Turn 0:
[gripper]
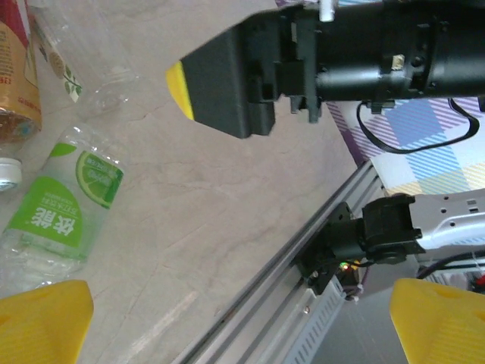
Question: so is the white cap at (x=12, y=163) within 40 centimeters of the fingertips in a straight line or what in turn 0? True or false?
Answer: true

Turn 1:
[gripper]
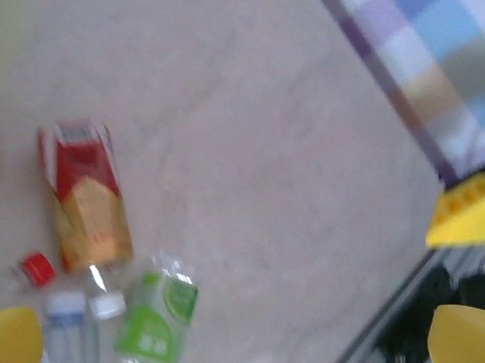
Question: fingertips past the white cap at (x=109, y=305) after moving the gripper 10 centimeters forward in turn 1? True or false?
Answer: false

